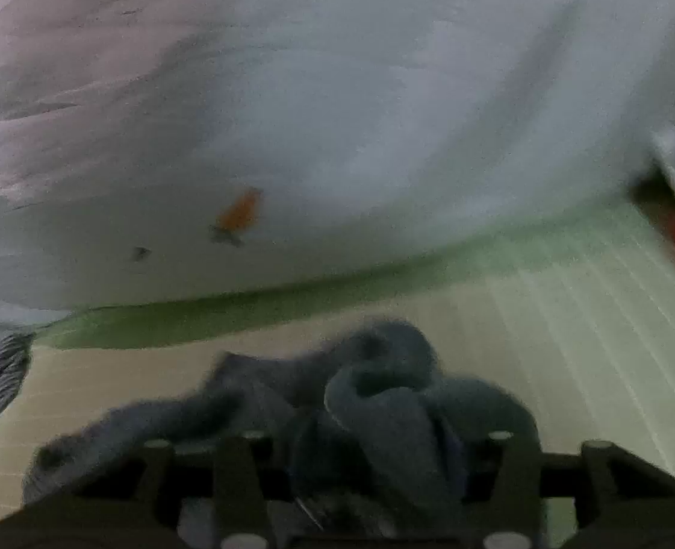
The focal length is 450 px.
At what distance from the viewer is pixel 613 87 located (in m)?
0.31

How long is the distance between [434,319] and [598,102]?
0.822ft

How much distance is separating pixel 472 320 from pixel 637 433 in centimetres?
18.2

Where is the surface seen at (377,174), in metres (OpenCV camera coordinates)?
(0.032, -0.084, 0.370)

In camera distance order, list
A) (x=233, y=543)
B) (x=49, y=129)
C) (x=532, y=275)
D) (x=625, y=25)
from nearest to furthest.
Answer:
(x=233, y=543)
(x=625, y=25)
(x=49, y=129)
(x=532, y=275)

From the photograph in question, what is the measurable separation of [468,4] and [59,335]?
70.2 centimetres

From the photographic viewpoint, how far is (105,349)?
539 mm

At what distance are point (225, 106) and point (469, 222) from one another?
24.6 cm

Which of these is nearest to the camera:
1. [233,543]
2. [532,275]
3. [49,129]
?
[233,543]

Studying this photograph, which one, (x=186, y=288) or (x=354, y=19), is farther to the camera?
(x=186, y=288)

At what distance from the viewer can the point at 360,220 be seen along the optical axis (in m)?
0.40

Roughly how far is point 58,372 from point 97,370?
89 mm

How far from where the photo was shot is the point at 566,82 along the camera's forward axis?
310mm

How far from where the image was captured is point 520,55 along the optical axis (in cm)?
29.7

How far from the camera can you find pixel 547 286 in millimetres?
396

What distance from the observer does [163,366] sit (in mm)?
469

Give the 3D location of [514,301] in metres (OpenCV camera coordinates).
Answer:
(0.163, 0.024, 0.393)

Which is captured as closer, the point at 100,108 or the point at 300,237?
the point at 100,108

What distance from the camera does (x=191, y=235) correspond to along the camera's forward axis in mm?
408

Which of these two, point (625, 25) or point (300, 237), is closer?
point (625, 25)

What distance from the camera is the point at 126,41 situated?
0.30 metres

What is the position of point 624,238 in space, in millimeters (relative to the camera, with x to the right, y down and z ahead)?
(312, -45, 420)

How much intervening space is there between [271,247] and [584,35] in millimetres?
335
